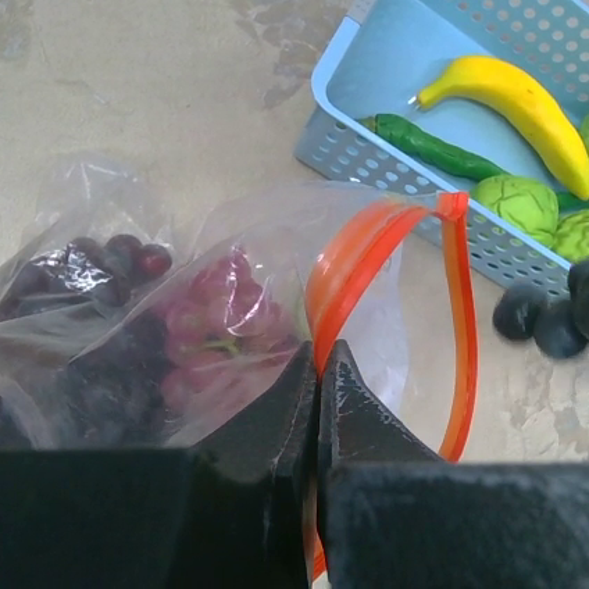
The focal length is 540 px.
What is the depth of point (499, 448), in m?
0.39
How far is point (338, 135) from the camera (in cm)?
32.2
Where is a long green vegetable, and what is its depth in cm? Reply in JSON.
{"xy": [456, 161], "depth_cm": 40.8}
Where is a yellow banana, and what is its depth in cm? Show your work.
Position in the image: (488, 81)
Edges: (443, 72), (588, 155)
Span in the image = sqrt((588 - 443)**2 + (155 - 72)**2) = 167 px
Real span ~ 13.3 cm
Depth = focal length * real span / span in the image = 540 * 13.3 / 167 = 43.0 cm
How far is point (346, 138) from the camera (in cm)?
32.2
